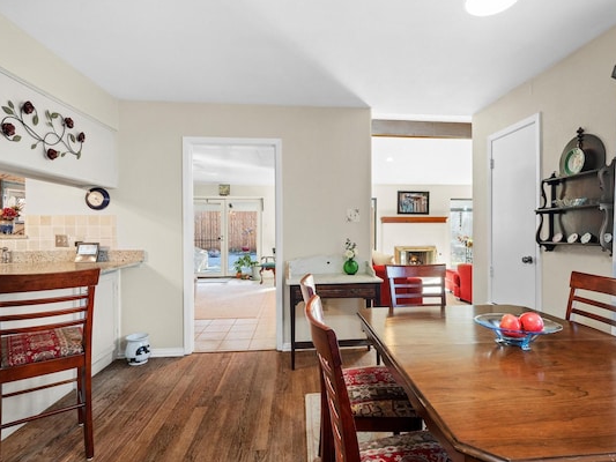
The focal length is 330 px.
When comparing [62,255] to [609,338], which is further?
[62,255]

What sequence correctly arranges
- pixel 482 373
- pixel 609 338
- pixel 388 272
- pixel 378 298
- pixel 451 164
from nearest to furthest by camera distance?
pixel 482 373 < pixel 609 338 < pixel 388 272 < pixel 378 298 < pixel 451 164

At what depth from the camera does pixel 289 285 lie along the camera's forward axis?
3100mm

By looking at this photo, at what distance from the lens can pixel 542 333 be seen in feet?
3.98

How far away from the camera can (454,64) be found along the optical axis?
2.50 metres

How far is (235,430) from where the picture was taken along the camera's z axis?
2106mm

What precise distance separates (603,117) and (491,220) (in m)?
1.37

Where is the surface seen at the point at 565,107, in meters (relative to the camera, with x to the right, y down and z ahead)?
(1.92, -0.92, 2.33)

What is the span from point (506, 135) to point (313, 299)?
2931mm

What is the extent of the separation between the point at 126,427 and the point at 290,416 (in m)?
1.03

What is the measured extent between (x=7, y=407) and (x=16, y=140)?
162cm

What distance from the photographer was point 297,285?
3059 millimetres

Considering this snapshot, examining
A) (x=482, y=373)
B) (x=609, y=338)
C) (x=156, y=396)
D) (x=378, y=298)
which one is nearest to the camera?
(x=482, y=373)

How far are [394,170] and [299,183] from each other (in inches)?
183

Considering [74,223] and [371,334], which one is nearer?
[371,334]

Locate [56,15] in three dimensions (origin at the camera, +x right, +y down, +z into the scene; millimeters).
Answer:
(-1510, -1301, 2119)

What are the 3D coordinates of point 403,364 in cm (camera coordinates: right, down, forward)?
(33, 46, 112)

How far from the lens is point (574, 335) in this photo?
53.3 inches

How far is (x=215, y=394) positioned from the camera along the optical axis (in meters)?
2.57

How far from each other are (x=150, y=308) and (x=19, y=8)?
8.09 ft

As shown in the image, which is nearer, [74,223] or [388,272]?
[388,272]

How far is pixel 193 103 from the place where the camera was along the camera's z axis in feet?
11.2

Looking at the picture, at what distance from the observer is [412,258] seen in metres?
7.93
